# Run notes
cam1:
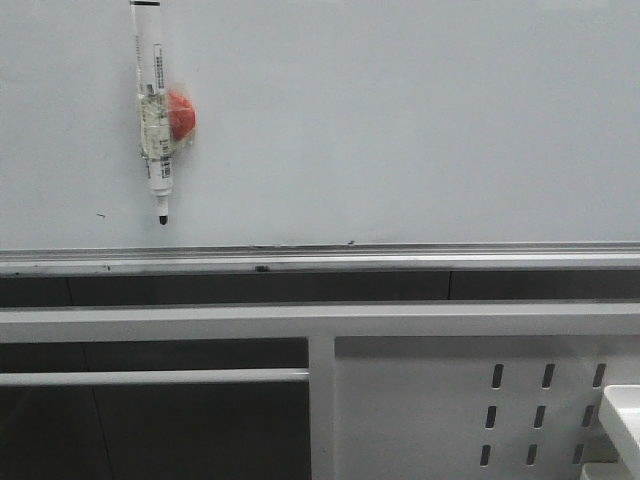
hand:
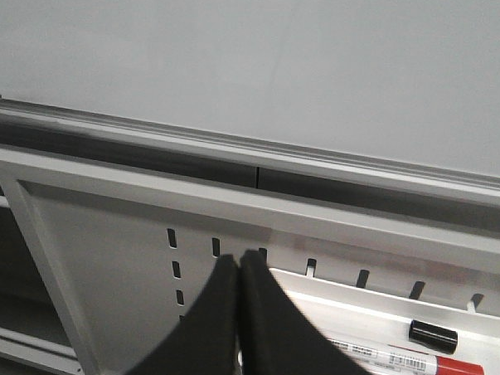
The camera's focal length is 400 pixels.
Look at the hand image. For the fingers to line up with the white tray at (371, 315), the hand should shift 11 cm right.
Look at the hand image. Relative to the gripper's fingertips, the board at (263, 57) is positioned 1 cm right, 5 cm up and 14 cm forward.
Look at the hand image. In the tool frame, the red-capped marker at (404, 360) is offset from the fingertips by 12 cm right, 16 cm down and 13 cm forward.
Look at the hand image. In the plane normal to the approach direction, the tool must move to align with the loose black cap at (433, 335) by 15 cm right and 16 cm down.
